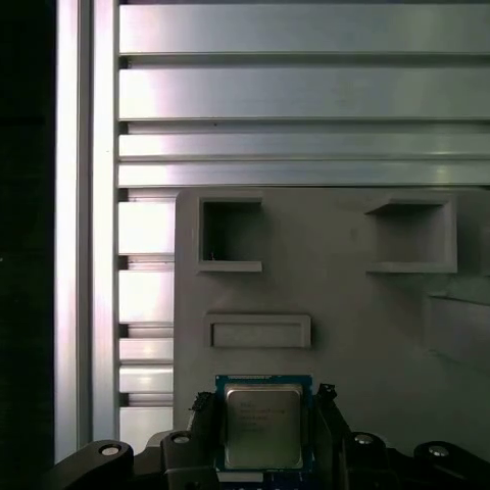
Longest side of the grey fixture block at pixel [226, 331] — how long? Answer: 57 mm
Width across the grey fixture block at pixel [226, 331], please. Answer: 18 mm
Tell me how far into the scene the grey fixture block at pixel [226, 331] sits, measured from the camera. Answer: 221 mm
